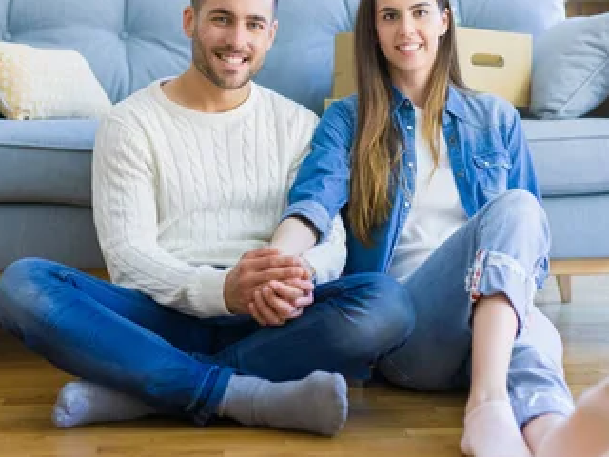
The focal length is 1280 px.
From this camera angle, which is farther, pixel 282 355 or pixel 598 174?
pixel 598 174

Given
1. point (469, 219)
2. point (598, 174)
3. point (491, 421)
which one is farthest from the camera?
point (598, 174)

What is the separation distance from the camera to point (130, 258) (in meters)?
1.99

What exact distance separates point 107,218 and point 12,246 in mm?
552

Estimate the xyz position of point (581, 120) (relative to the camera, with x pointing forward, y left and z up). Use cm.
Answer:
(263, -58, 22)

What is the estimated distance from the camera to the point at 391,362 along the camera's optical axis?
2150 mm

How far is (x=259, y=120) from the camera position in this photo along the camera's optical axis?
215 centimetres

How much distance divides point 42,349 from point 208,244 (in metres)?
0.32

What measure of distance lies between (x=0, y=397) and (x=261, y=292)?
2.08ft

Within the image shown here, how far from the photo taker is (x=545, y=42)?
111 inches

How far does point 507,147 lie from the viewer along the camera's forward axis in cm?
217

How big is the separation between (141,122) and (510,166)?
62 cm

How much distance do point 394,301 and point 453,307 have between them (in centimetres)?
10

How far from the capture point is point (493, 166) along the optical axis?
84.0 inches

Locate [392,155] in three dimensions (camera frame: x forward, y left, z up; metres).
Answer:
(2.13, -0.15, 0.12)

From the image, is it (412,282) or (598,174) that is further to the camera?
(598,174)

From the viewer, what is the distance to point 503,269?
1803 mm

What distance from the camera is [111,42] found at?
3.05 m

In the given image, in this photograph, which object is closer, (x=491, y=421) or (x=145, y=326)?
(x=491, y=421)

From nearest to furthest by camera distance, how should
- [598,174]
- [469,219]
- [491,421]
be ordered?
1. [491,421]
2. [469,219]
3. [598,174]

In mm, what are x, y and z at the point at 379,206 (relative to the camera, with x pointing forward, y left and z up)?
(2100, -124, 36)

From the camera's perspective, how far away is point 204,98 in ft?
7.00

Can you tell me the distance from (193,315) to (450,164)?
1.66ft
